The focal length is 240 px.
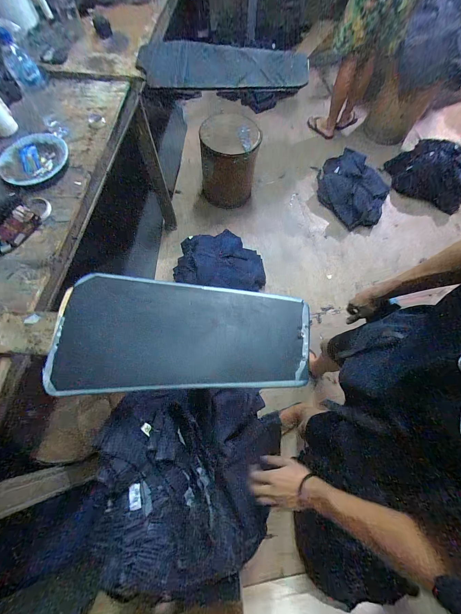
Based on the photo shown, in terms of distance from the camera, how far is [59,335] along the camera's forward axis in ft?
1.56

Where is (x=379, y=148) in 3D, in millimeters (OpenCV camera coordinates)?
(1228, -1302, 2066)

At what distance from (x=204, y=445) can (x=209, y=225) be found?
1555 mm

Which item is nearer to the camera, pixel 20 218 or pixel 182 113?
pixel 20 218

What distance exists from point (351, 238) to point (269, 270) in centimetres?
66.2

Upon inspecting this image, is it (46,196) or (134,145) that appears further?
(134,145)

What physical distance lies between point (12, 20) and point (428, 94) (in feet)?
8.37

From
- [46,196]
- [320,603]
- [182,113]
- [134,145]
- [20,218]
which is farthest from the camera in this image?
[182,113]

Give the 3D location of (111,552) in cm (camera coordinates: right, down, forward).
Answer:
(-21.0, 43.6, 40.7)

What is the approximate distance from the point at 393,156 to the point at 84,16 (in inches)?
86.88

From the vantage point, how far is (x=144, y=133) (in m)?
1.13

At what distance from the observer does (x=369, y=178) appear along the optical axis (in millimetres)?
2004

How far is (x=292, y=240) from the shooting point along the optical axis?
68.93 inches

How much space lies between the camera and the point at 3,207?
62.3cm

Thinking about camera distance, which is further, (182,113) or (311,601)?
(182,113)

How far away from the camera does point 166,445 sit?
0.52 metres

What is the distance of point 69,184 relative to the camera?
2.263 ft

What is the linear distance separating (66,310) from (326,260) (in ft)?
5.13

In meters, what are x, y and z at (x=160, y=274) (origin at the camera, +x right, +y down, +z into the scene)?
(-0.460, -0.206, 1.579)

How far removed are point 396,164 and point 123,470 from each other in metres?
2.67

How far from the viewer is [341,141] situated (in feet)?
7.68

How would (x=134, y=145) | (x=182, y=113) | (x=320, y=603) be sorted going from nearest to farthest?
(x=320, y=603), (x=134, y=145), (x=182, y=113)

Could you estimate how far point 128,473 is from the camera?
46.9 cm
